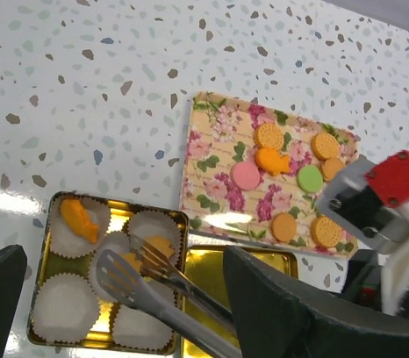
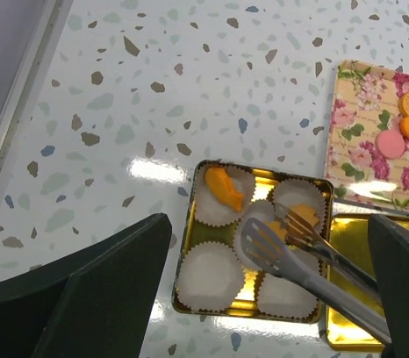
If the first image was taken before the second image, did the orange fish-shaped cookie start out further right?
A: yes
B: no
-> B
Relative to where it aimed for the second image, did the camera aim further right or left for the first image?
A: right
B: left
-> A
